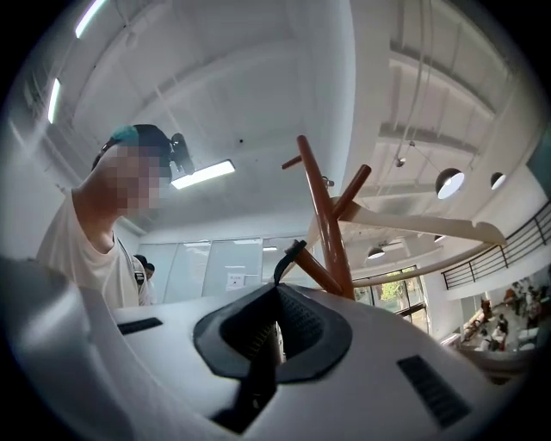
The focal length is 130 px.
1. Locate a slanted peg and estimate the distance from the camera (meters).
(316, 270), 0.13 m
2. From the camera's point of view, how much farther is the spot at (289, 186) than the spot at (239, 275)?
approx. 0.82 m
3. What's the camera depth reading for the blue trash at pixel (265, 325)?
not in frame
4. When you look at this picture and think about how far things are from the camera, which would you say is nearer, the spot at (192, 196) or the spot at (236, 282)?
the spot at (236, 282)
